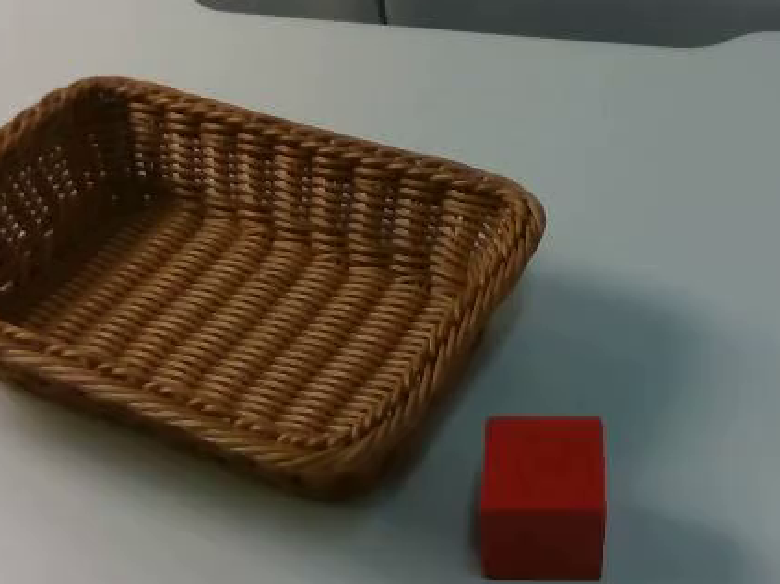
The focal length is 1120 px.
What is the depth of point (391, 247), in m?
0.595
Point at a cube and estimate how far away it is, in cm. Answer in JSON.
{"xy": [544, 494], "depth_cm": 43.9}
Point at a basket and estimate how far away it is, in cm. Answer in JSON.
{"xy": [257, 288], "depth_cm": 60.0}
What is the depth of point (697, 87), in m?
0.710
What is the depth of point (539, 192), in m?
0.650
